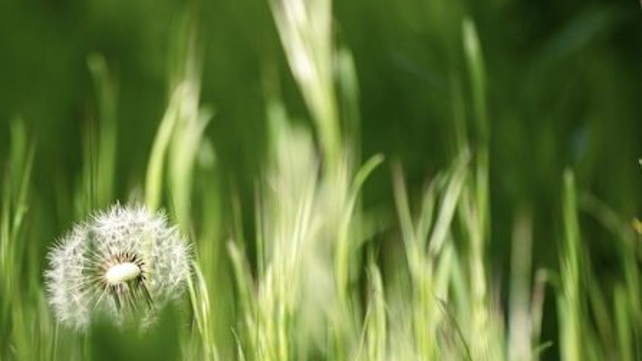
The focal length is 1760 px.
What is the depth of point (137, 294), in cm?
50.2
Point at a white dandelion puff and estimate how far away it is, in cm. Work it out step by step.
Location: (117, 268)
Edges: (49, 295), (185, 240)
Apparent size = sqrt((185 - 49)^2 + (295 - 240)^2) = 147 px
Physical size: about 4.4 cm
Depth = focal length * physical size / apparent size = 1760 * 4.4 / 147 = 52.7 cm
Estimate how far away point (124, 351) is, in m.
0.436
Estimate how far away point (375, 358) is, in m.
0.655
